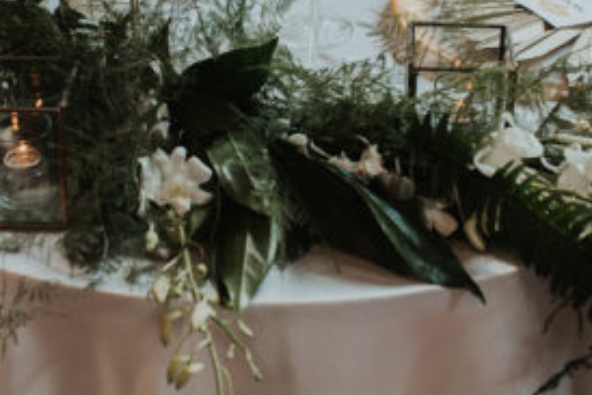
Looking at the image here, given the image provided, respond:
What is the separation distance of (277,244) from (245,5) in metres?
0.36

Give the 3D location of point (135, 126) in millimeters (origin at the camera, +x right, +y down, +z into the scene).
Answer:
(-138, -61, 1056)

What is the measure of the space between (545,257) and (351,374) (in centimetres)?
19

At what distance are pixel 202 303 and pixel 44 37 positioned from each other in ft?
1.14

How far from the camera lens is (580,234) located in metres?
1.00

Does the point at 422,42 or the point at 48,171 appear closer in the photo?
the point at 48,171

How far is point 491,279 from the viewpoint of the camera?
1036 mm

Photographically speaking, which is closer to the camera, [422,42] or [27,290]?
[27,290]

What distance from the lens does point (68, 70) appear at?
43.5 inches

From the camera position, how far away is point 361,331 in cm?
103

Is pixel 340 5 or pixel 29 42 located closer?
pixel 29 42

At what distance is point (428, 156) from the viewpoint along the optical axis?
1.08m

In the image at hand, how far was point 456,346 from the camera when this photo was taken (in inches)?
41.6

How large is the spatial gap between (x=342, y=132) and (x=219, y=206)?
139 mm

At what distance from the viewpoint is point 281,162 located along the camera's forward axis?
42.7 inches

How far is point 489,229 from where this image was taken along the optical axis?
3.47 ft

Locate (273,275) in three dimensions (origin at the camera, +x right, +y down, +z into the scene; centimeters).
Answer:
(-2, 7, 103)

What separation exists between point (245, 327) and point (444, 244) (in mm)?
188

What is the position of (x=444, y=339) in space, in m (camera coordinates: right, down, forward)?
(0.13, 0.12, 1.05)

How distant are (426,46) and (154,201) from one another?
1.29 feet

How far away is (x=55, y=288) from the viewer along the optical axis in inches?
39.9
